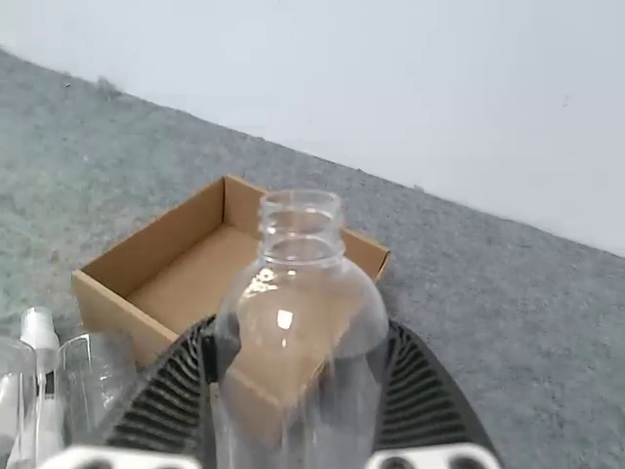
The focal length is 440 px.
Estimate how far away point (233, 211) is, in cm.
38.0
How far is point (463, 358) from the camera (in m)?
0.326
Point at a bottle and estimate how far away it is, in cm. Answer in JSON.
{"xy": [303, 321], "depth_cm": 10.5}
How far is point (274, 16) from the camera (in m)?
0.438
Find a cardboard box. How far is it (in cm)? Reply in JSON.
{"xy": [161, 280], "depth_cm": 33.4}
